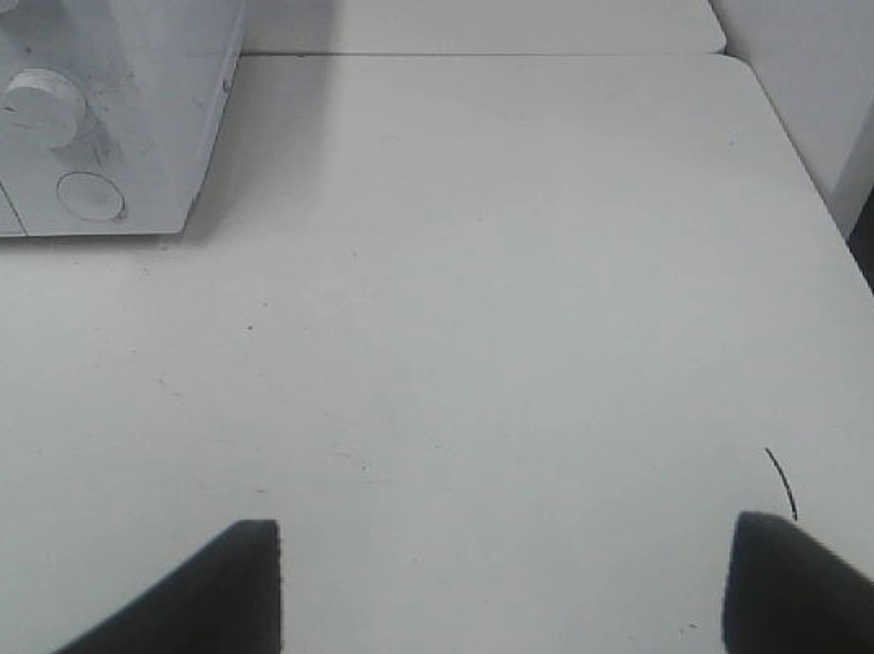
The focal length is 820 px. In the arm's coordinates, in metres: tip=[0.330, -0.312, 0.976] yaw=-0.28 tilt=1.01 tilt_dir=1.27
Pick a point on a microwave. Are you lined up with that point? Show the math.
Microwave: pixel (104, 94)
Spot straight below the gripper: below the image
Gap right in the image ≈ -0.197 m
Gap up in the image ≈ 0.327 m
Image right, in the arm's axes = (cos(yaw), sin(yaw)) = (cos(-0.28), sin(-0.28)) = (0.961, -0.276)
Image up, in the arm's axes = (-sin(yaw), cos(yaw)) = (0.276, 0.961)
Move = gap right × image right + gap up × image up = -0.197 × (0.961, -0.276) + 0.327 × (0.276, 0.961) = (-0.099, 0.369) m
New position = tip + move = (0.330, -0.312) + (-0.099, 0.369) = (0.231, 0.057) m
Length of the move = √((-0.099)² + 0.369²) = 0.382 m
Lined up (within 0.02 m)? 0.382 ≥ 0.02, so no
